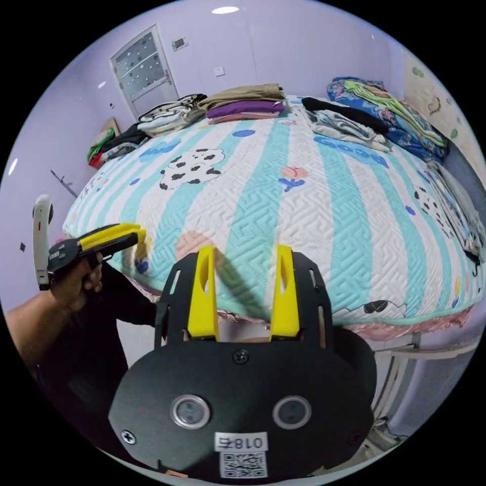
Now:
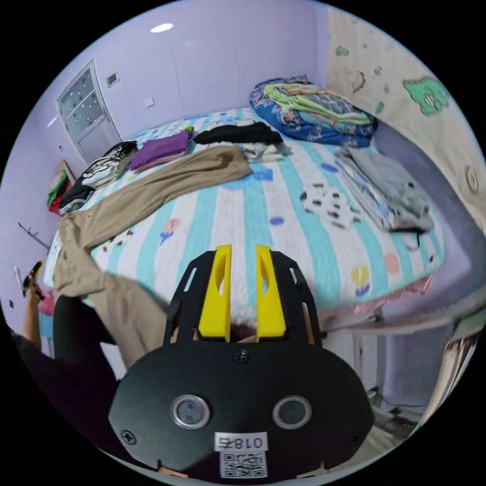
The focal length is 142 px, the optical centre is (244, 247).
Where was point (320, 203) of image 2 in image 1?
[428, 207]
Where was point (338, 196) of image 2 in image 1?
[436, 206]
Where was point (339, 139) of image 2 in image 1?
[422, 153]
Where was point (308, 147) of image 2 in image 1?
[401, 150]
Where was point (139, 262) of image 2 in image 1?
[241, 208]
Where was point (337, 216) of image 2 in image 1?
[442, 225]
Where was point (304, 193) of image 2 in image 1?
[415, 192]
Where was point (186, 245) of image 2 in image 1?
[332, 201]
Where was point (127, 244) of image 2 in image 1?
[210, 182]
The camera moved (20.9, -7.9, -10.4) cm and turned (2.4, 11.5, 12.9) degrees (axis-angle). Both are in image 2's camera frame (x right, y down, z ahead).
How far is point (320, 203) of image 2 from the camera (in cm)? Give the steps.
Match in image 1: (428, 207)
Lens distortion: too large to triangulate
Depth ≈ 37.1 cm
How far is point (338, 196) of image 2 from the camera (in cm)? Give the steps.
Match in image 1: (436, 206)
Lens distortion: too large to triangulate
Depth ≈ 38.0 cm
